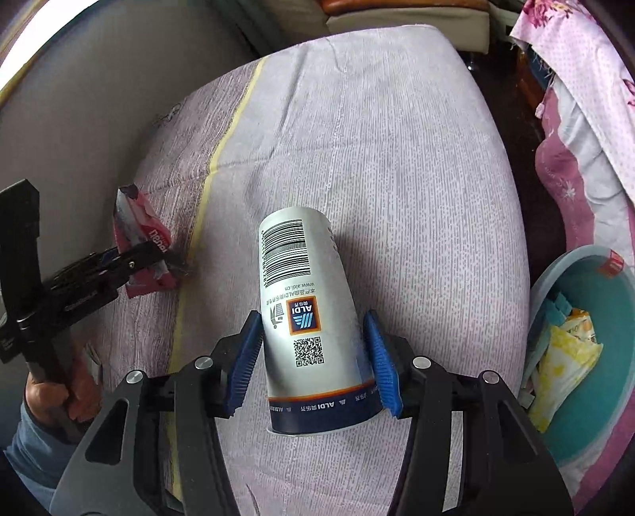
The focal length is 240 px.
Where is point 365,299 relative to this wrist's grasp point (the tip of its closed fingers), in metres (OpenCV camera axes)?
(0.029, -0.012, 0.009)

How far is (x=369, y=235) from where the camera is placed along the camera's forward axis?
0.15 m

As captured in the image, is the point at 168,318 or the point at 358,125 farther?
the point at 168,318

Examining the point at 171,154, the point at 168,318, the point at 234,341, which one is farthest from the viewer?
the point at 171,154

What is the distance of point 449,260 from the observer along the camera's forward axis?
12.5 cm

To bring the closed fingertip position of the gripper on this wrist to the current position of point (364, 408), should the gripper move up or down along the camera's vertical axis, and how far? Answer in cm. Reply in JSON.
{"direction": "down", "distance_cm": 2.5}

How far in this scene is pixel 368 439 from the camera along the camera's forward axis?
0.11m

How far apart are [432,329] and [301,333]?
0.07 m

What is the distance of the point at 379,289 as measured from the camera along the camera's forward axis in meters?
0.14

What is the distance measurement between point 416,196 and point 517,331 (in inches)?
4.12

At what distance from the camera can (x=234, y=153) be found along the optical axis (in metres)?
0.22

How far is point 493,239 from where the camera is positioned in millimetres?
116

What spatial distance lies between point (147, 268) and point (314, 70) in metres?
0.26

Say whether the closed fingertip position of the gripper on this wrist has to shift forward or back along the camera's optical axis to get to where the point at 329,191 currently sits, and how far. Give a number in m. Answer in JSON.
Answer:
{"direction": "forward", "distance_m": 0.037}

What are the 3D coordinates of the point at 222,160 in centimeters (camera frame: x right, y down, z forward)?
(-9.3, -9.8, 22.4)

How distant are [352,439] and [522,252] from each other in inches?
5.97

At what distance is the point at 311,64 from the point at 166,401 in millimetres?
325

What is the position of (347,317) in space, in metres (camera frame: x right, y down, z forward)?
(0.015, 0.027, 0.105)

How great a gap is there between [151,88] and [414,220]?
0.75m

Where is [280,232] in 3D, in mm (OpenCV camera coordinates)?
(-17, -12, 122)

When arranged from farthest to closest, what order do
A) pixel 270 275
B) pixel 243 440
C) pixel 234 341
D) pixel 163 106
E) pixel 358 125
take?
pixel 163 106 → pixel 358 125 → pixel 243 440 → pixel 270 275 → pixel 234 341

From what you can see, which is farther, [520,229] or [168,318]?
[168,318]

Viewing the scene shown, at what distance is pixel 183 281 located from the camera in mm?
201

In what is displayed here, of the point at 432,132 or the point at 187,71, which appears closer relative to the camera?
the point at 432,132

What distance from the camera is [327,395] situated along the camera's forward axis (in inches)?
3.31

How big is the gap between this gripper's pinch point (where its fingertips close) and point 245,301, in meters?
0.06

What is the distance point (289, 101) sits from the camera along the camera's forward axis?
0.701 feet
